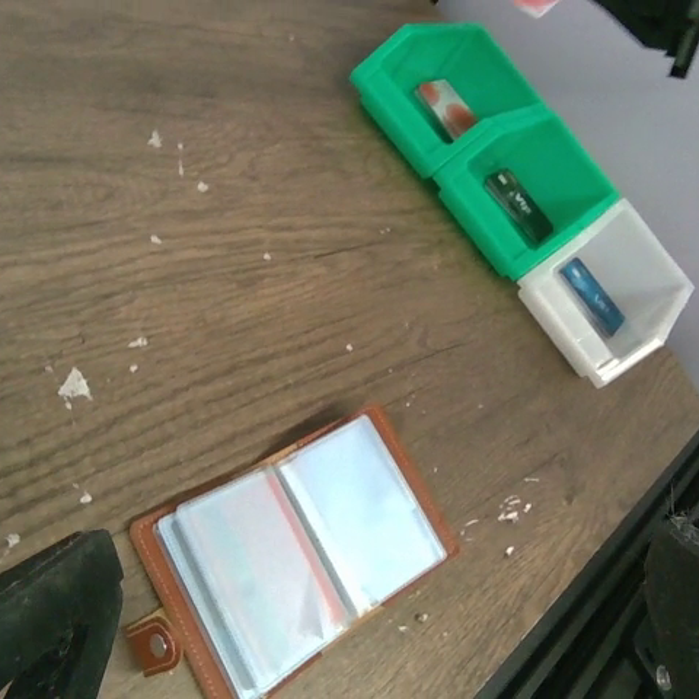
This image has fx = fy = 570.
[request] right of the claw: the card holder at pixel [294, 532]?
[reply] no
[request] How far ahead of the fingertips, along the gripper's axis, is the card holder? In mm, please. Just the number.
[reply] 163
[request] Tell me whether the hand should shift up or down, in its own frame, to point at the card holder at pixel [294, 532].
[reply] down
